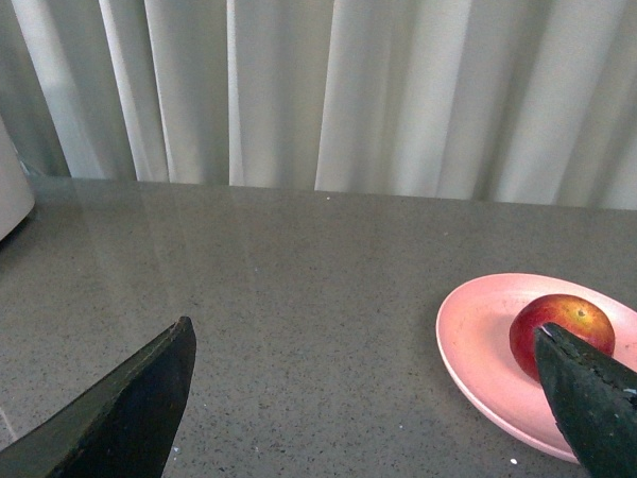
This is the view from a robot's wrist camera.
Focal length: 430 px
Q1. depth of point [229, 78] relative to the plate at [482, 347], how much more
Round it.
A1. 8 inches more distance.

Q2. From the camera's point of view, which is nearer: point [137, 140] or point [238, 235]?
A2. Point [238, 235] is nearer the lens.

Q3. depth from camera for point [165, 433]
Round it.
A3. That's 3 inches.

Q4. Point [466, 378] — depth? Round it.
A4. Around 15 inches.

Q5. Let me know the depth of point [424, 322]. Round it.
A5. Around 18 inches.

Q6. Could you estimate how far point [107, 395] is from the camera? Round it.
A6. I'd say 3 inches.

